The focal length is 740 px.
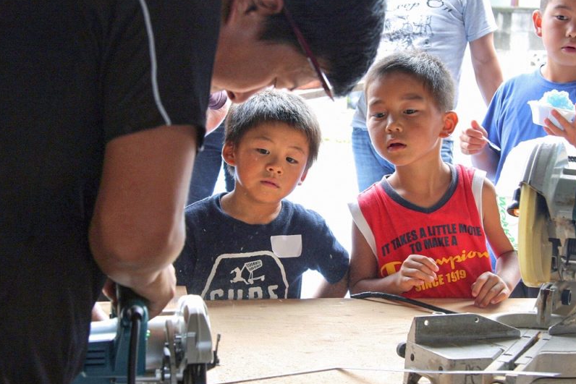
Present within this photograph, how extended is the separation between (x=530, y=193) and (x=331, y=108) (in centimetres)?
820

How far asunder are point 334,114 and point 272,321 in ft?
26.5

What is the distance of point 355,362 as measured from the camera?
1485 mm

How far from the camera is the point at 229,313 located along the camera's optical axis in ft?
5.90

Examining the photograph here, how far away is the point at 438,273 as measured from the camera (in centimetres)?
215

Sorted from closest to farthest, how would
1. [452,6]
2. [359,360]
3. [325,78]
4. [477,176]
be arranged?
1. [325,78]
2. [359,360]
3. [477,176]
4. [452,6]

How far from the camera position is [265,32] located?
3.30 feet

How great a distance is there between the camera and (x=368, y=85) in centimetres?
231

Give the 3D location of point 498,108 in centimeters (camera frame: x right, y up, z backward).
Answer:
(77, 30, -268)

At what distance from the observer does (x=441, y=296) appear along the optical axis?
214cm

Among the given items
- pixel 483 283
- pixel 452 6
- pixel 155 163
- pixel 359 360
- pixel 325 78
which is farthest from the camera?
pixel 452 6

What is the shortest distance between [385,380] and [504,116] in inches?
59.1

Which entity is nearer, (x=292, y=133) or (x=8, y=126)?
(x=8, y=126)

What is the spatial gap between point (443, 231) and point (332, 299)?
465mm

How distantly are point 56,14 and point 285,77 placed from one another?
368mm

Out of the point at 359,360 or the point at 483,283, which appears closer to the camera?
the point at 359,360

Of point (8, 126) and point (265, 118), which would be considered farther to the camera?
point (265, 118)

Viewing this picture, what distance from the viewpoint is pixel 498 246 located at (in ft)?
7.55

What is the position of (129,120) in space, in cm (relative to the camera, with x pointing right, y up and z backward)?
(-18, 8, -82)

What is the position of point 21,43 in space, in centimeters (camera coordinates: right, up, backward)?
(-30, 17, -84)

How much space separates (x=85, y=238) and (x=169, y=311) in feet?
1.31

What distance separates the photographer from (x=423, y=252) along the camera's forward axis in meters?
2.18

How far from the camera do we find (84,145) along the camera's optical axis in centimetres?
86
